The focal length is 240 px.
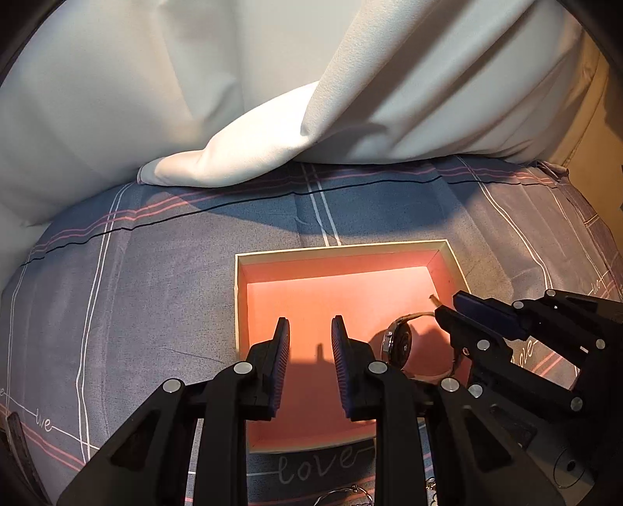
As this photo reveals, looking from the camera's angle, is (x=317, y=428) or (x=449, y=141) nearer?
(x=317, y=428)

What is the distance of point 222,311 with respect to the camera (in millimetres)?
206

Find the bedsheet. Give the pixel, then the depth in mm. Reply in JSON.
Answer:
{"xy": [155, 280], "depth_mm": 221}

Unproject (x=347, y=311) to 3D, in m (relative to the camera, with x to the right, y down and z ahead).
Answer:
(0.033, 0.046, 0.216)

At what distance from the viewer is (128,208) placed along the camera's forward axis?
27.5cm

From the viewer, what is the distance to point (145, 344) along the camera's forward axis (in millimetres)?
182

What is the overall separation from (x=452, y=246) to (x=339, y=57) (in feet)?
0.799

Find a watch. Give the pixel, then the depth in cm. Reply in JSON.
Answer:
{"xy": [401, 344], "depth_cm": 15.7}

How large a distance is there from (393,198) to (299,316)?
0.195 m

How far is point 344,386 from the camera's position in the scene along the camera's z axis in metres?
0.077

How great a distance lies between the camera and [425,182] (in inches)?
12.50

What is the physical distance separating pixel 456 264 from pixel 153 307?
0.988ft

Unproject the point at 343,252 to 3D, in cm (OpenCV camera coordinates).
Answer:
(2.7, -0.8, 20.2)

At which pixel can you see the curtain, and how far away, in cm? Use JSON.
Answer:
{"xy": [272, 116], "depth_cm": 17.1}

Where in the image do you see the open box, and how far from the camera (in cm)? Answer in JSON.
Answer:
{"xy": [447, 249], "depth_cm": 20.6}

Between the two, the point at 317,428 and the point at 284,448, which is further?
the point at 317,428

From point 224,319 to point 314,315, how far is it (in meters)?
0.082

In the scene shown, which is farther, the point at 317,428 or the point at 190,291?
the point at 190,291

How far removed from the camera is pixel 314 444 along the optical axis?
116mm

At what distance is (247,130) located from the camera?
0.606 feet

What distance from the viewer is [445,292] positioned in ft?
0.709
